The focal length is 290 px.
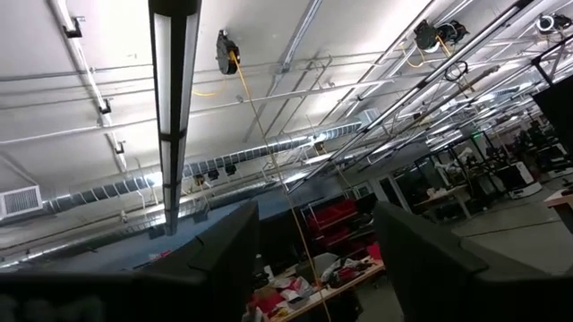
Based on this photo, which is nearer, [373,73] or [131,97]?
[131,97]

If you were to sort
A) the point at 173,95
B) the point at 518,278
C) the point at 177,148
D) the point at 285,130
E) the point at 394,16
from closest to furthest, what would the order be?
the point at 518,278, the point at 173,95, the point at 177,148, the point at 394,16, the point at 285,130

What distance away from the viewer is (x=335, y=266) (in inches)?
107.14

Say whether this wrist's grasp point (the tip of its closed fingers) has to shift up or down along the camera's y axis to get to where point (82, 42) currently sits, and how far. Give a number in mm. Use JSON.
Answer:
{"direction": "up", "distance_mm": 892}

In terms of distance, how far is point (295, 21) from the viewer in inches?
106.91

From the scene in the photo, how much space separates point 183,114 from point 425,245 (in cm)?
202.3

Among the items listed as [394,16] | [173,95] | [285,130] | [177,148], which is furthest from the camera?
[285,130]

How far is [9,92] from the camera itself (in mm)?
2223

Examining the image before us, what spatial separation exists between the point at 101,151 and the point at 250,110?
182.6 cm

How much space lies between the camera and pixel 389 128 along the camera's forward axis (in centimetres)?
578.2

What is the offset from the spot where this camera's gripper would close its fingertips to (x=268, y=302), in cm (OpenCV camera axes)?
(-17.8, 119.3, 238.3)

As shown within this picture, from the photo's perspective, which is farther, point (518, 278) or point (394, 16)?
point (394, 16)

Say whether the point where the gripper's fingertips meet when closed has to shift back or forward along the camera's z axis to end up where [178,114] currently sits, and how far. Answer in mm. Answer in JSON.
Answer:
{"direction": "forward", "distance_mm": 1791}

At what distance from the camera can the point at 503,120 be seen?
18.139 ft

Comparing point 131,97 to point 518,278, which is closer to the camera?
point 518,278

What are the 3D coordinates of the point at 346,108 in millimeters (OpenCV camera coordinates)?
(1013, -918, 4948)

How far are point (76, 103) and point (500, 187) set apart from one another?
6630mm

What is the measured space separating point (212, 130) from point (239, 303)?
393.6 centimetres

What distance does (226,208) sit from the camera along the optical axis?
5.374 meters

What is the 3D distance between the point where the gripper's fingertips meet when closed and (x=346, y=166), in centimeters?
584.0

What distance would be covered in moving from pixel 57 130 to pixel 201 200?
2553 mm

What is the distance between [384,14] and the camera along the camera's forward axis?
3.127 m

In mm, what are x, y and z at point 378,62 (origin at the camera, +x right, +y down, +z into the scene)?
(1236, -1367, 3936)

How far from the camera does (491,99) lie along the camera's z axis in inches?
217.75

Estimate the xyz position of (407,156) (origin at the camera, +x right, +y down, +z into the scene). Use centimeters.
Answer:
(242.1, -11.0, 582.5)

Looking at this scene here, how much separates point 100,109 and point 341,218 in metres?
3.802

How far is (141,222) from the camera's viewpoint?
4.590m
